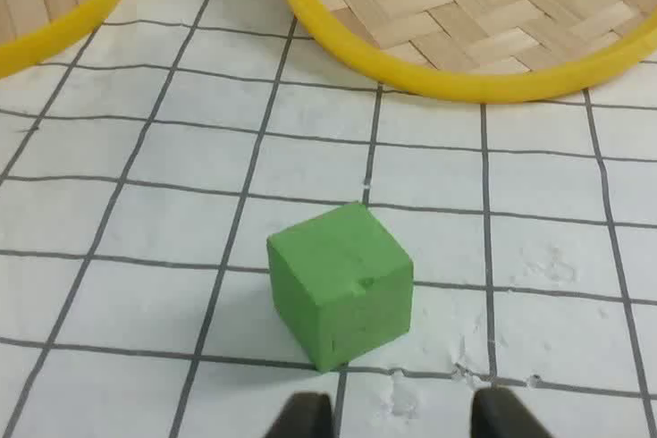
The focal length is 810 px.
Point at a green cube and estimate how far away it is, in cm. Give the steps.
Position in the image: (341, 267)
Edge pixels: (312, 219), (374, 347)
Span in pixels = √((374 − 312)² + (347 − 219)²) = 142 px
Actual span ≈ 4.6 cm
Distance from the camera = focal length × actual span ÷ span in pixels = 810 × 4.6 ÷ 142 = 26.2 cm
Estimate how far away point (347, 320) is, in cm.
24.5
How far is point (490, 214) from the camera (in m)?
0.32
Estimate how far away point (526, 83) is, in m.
0.36
